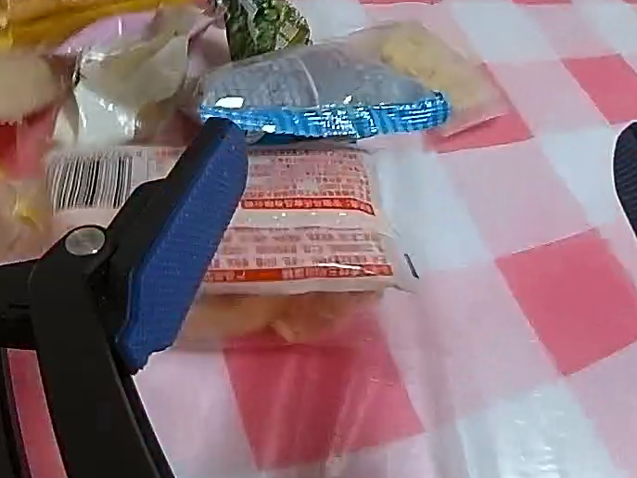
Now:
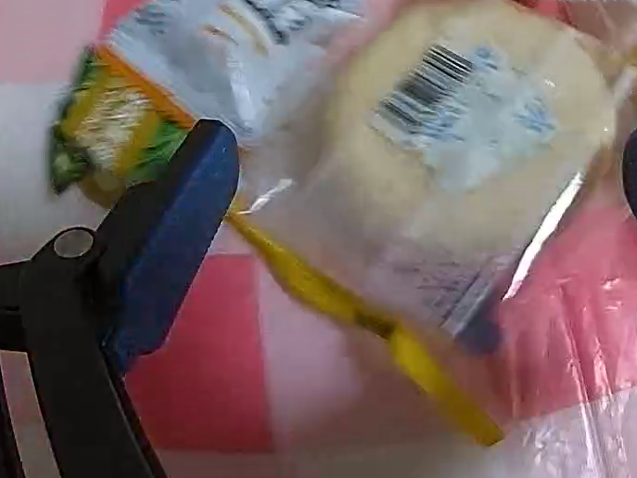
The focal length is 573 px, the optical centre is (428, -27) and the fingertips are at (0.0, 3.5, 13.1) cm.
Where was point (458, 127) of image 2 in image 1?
out of view
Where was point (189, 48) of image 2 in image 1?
out of view
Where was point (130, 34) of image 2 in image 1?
out of view
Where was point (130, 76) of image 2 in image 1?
out of view
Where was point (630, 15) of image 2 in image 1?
[44, 147]
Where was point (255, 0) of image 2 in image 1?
out of view
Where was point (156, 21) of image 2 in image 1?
out of view
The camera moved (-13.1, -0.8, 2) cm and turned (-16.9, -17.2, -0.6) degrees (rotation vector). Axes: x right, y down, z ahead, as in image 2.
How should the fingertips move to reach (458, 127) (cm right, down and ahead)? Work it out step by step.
Same point in image 1: out of view, so can't triangulate
Depth by eye ≈ 12.2 cm
Right of the camera = (x − centre x) × depth ÷ focal length = (458 − 428) × 12.2 ÷ 573 = 0.6 cm
Down from the camera = (y − centre y) × depth ÷ focal length = (127 − (-27)) × 12.2 ÷ 573 = 3.3 cm
From the fingertips = (right, down, depth) − fingertips = (0.6, 3.3, 12.2) − (0.0, 3.5, 13.1) = (0.6, -0.2, -0.9) cm
Is that point where the fingertips would close? yes
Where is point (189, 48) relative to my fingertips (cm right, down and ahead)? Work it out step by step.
Same point in image 1: out of view, so can't triangulate
Depth by eye ≈ 14.1 cm
Right of the camera ≈ -6.3 cm
Down from the camera ≈ 2.0 cm
From the fingertips = (right, down, depth) − fingertips = (-6.3, 2.0, 14.1) − (0.0, 3.5, 13.1) = (-6.3, -1.5, 1.0) cm
Is that point where the fingertips would close? no
